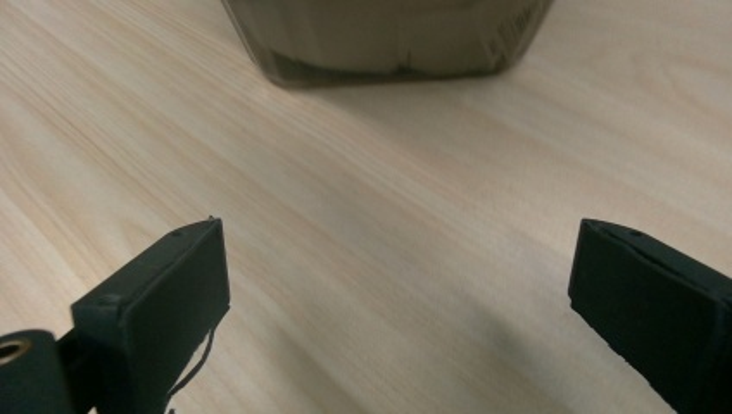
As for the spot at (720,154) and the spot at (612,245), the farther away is the spot at (720,154).
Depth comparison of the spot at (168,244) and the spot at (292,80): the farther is the spot at (292,80).
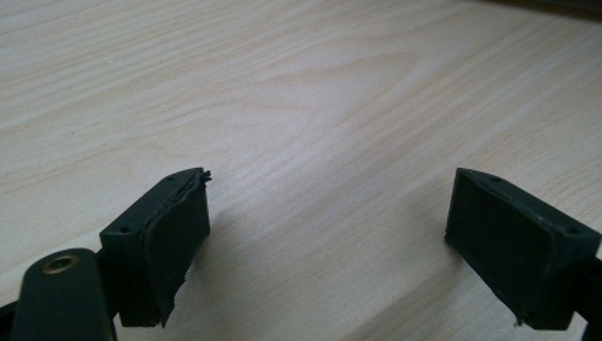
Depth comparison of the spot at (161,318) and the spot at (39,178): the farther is the spot at (39,178).
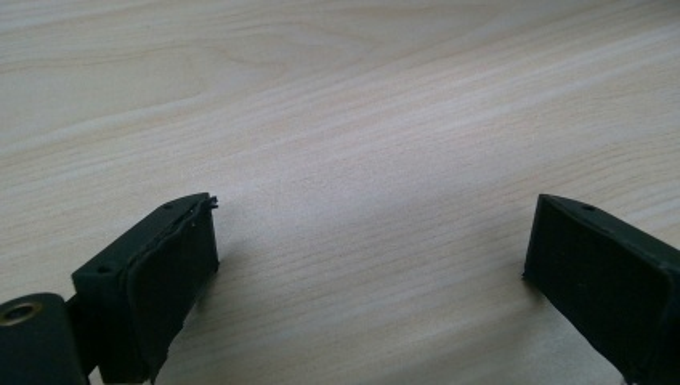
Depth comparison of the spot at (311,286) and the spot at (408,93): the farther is the spot at (408,93).
